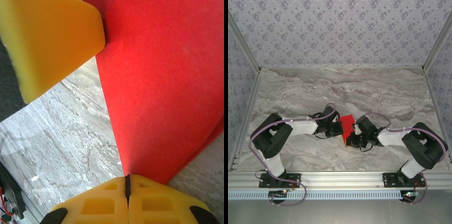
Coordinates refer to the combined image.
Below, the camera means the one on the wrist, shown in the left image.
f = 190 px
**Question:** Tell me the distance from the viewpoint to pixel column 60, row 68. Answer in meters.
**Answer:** I'd say 0.062 m.

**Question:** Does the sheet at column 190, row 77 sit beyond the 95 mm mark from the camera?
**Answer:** no

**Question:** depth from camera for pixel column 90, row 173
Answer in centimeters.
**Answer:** About 12.4 cm.

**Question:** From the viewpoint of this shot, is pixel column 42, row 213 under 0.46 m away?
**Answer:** yes

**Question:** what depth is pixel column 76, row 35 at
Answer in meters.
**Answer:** 0.065 m, roughly.

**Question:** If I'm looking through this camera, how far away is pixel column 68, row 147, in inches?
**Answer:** About 5.4 in.

